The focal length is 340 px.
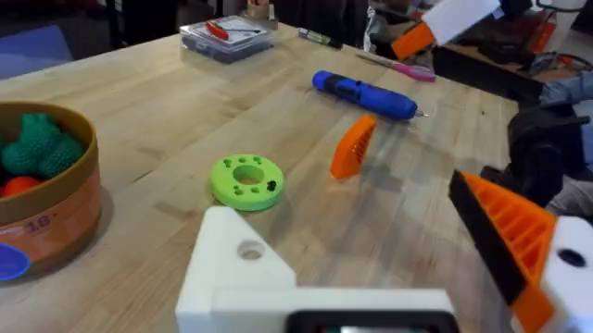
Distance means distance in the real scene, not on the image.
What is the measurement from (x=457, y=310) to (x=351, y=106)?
41.3 centimetres

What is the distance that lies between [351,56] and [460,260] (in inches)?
25.07

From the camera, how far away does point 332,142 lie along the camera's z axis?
1.754 ft

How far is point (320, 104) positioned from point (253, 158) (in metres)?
0.242

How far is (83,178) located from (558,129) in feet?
1.535

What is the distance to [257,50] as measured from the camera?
777 millimetres

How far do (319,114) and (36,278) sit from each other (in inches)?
17.89

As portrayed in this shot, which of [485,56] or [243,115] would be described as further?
[485,56]

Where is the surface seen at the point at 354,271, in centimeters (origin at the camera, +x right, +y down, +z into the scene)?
(6.2, 10.5, 34.7)

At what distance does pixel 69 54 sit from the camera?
1463 millimetres

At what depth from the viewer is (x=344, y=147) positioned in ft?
1.435

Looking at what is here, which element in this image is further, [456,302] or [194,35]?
[194,35]

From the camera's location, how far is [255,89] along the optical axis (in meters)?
0.633

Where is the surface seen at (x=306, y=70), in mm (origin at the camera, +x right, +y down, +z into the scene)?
(28, -221, 751)

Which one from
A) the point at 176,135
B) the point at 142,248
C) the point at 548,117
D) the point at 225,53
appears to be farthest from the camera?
the point at 225,53

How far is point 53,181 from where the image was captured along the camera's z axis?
0.790 ft

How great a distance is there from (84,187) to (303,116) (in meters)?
0.379

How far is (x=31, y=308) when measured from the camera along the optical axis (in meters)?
0.265

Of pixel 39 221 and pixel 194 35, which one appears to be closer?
pixel 39 221

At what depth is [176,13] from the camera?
92.03 inches

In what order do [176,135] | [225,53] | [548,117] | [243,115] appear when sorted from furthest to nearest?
[225,53]
[243,115]
[176,135]
[548,117]

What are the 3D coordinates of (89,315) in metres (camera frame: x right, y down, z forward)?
(-0.162, 0.116, 0.268)

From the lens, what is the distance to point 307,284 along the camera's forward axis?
1.068 ft
